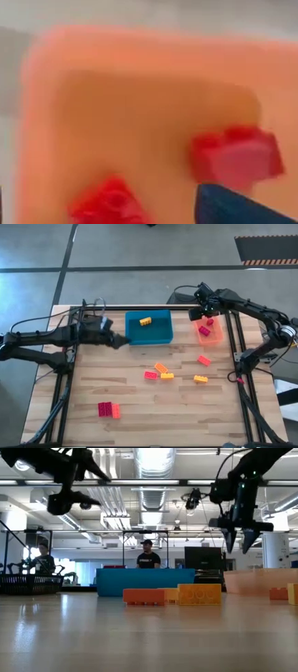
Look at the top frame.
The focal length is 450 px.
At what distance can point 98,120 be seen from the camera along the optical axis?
228mm

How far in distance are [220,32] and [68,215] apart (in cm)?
12.2

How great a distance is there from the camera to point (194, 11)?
0.778 ft

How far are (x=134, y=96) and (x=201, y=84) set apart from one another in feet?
0.113

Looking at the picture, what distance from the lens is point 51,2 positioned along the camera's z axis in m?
0.225

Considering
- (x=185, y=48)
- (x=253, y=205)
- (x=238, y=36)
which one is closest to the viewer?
(x=253, y=205)

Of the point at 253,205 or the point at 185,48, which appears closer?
the point at 253,205

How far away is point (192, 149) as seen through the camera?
0.223m

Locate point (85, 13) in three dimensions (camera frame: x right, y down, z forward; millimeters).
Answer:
(-33, -50, 227)

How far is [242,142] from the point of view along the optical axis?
0.209 m

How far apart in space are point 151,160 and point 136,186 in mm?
15

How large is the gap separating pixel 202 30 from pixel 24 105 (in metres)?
0.098

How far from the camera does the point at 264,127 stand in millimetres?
240

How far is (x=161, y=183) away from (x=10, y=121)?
0.084 m

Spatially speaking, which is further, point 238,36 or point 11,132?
point 238,36

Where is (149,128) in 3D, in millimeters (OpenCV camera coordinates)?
(-1, 9, 233)

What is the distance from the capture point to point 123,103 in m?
0.230

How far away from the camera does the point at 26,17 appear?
8.78 inches

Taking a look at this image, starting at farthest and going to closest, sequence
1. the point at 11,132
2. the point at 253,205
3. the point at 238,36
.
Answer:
the point at 238,36, the point at 11,132, the point at 253,205

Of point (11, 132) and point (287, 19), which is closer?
point (11, 132)

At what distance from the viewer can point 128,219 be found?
209 mm

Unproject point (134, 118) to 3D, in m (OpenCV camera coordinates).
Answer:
(-0.009, 0.004, 0.232)
